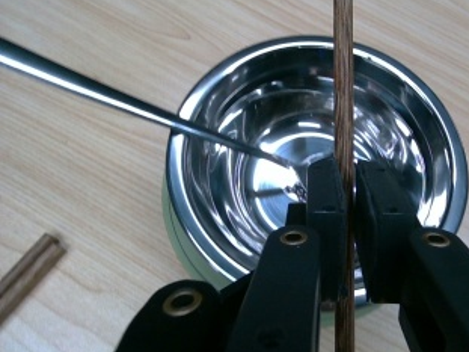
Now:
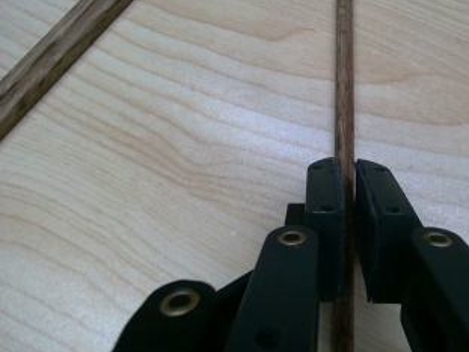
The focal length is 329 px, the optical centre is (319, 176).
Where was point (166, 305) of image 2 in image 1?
on the gripper
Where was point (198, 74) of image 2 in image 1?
out of view
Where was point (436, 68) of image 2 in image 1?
out of view
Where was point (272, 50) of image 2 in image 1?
out of view
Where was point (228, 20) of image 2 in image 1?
out of view
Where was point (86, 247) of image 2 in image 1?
out of view
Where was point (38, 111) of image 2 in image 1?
out of view
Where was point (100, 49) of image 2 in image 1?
out of view
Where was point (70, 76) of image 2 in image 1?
out of view
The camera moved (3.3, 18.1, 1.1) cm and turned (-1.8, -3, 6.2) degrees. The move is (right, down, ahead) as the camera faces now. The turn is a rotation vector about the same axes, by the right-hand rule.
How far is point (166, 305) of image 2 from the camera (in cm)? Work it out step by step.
Match in image 1: it moves with the camera, so can't triangulate
Depth by eye ≈ 5.7 cm
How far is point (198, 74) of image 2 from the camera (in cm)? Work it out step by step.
Match in image 1: out of view, so can't triangulate
Depth by eye ≈ 13.2 cm
